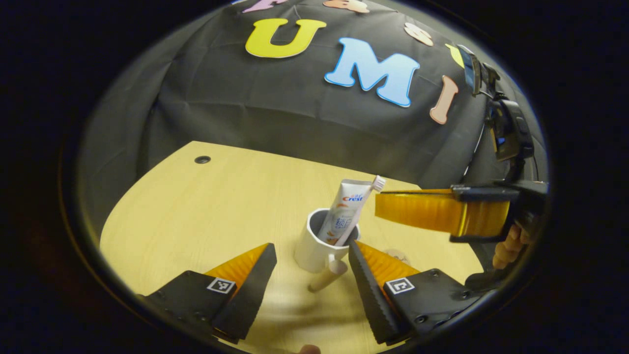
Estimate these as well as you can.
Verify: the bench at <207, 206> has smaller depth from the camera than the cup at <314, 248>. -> No
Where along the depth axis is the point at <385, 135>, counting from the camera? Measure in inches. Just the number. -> 25.4
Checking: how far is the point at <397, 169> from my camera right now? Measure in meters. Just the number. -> 0.744
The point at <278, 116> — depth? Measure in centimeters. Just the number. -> 58.2
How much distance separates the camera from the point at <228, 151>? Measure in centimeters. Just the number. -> 57.2
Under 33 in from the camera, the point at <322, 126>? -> Yes
